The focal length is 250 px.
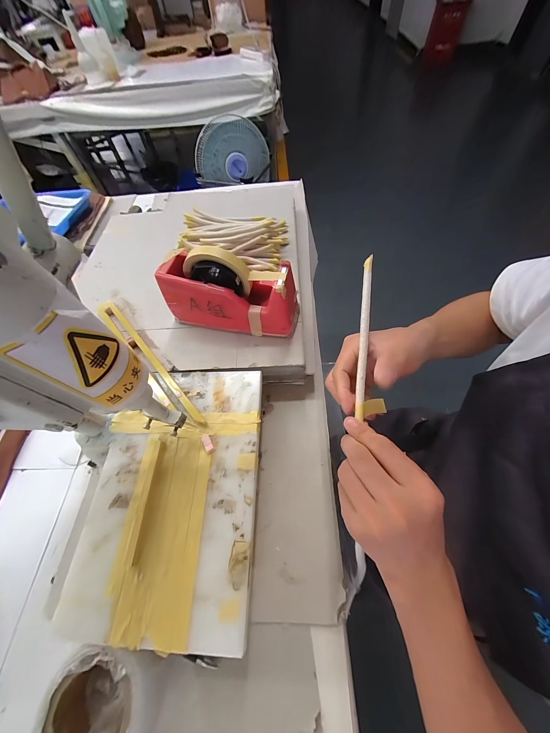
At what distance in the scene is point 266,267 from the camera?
1.479 feet

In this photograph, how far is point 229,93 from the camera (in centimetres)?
122.6

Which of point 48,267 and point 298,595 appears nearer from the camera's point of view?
point 48,267

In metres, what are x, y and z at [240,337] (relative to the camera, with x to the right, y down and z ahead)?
(-0.055, -0.047, 0.408)

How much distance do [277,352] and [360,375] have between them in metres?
0.15

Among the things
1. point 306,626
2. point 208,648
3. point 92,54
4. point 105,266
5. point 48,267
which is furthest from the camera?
point 92,54

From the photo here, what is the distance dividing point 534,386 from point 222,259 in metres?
0.35

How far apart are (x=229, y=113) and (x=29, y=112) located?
37.07 inches

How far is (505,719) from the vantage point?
17.7 centimetres

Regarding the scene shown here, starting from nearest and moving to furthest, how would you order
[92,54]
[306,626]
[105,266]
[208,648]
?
1. [208,648]
2. [306,626]
3. [105,266]
4. [92,54]

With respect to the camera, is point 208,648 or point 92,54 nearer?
point 208,648

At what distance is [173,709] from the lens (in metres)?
0.25

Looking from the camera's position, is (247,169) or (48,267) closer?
(48,267)

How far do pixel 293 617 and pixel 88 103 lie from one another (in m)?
2.06

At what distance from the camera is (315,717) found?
9.74 inches

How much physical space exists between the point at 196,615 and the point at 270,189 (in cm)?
79.1

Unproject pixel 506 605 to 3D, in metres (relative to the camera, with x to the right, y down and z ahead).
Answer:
(0.210, 0.217, 0.229)

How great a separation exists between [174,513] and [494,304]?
48.3 cm

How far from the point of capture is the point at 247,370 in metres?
0.38

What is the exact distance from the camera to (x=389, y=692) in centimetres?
53.9

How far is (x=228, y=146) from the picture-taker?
4.190 ft

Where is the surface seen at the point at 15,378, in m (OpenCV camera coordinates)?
(-0.145, 0.007, 0.140)

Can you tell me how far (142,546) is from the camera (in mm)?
276
